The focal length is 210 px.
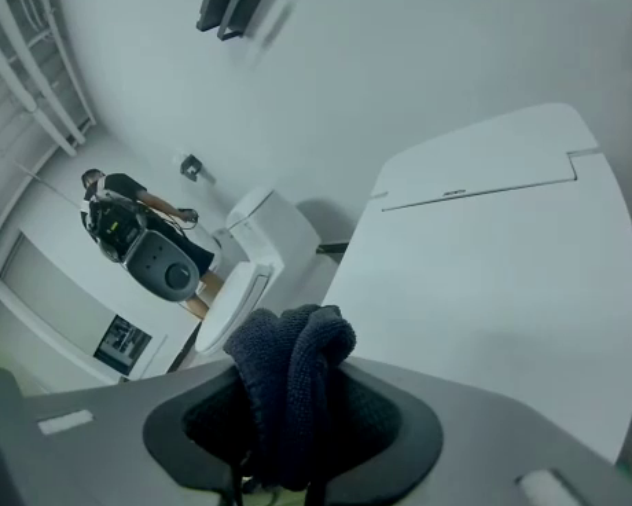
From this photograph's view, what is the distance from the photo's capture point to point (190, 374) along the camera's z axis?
0.224 feet

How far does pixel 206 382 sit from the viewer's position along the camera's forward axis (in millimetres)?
64

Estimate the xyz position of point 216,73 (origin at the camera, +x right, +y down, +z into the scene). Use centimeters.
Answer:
(-35.0, -66.3, 56.3)

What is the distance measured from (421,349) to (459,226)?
0.530 feet

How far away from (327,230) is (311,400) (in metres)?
1.122

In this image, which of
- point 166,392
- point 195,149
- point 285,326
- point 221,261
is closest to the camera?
point 166,392

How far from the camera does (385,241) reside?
33.1 cm

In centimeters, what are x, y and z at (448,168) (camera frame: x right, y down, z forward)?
(22.7, -14.2, 31.1)

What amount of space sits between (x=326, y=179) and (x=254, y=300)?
56.2cm

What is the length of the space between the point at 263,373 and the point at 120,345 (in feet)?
9.887

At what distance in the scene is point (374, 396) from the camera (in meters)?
0.067

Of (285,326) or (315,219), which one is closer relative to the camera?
(285,326)

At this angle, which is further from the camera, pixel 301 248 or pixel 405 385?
pixel 301 248

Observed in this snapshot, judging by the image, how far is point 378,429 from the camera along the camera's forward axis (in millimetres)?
63

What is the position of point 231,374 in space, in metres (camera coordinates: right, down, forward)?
(-0.034, 0.050, 0.074)

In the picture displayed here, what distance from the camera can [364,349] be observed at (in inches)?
9.56

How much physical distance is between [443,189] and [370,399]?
1.086 feet

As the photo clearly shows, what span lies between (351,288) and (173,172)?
2041 millimetres

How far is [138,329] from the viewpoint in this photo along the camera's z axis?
1.844m

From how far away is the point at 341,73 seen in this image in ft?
1.436

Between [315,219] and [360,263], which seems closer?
[360,263]

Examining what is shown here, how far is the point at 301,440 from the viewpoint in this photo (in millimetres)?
67

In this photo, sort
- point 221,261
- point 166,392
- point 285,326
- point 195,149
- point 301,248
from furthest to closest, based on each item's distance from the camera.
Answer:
1. point 221,261
2. point 195,149
3. point 301,248
4. point 285,326
5. point 166,392
